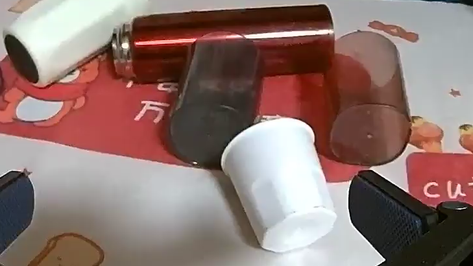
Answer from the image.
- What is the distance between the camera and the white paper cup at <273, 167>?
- About 287 millimeters
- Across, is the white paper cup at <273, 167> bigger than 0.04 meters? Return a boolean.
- True
